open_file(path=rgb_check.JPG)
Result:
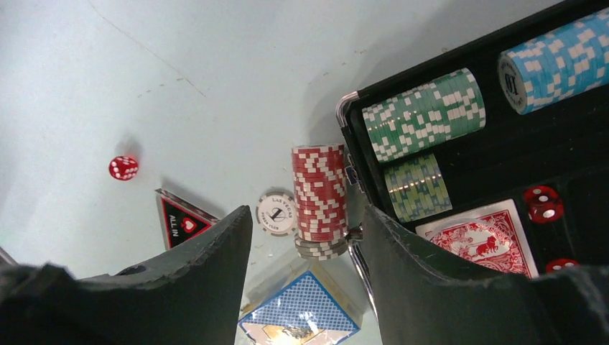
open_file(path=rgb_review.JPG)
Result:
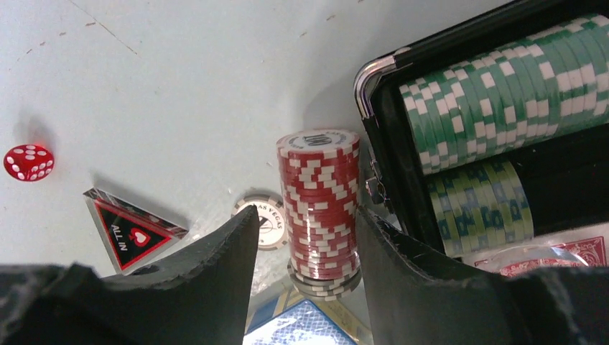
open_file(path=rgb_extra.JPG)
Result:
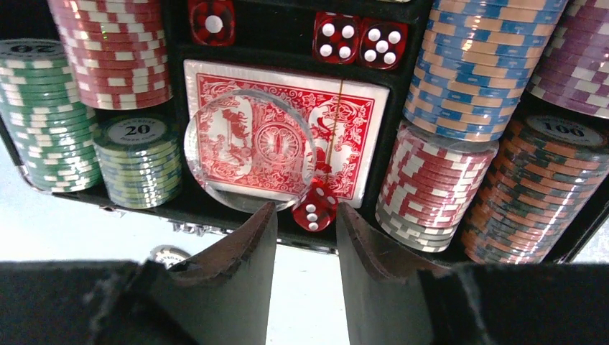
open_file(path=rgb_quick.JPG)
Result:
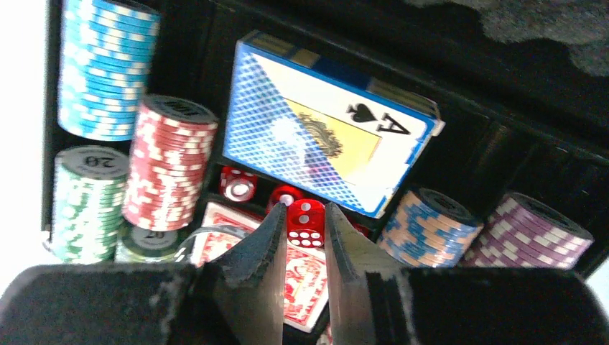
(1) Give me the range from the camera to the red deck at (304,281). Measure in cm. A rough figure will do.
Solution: 19 cm.
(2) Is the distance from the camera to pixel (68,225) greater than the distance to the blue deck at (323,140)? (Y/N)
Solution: Y.
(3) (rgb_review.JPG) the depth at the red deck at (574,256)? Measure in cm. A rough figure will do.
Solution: 14 cm.
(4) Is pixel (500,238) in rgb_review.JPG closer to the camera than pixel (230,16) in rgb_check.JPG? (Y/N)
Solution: Y.
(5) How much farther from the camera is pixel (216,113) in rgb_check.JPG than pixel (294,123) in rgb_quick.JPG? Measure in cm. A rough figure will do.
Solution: 12 cm.
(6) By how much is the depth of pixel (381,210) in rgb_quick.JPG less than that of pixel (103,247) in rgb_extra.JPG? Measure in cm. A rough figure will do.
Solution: 9 cm.
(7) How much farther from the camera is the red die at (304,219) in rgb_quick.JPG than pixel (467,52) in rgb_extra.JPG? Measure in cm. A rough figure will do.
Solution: 7 cm.
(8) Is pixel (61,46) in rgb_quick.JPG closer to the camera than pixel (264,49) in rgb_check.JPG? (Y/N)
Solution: Y.
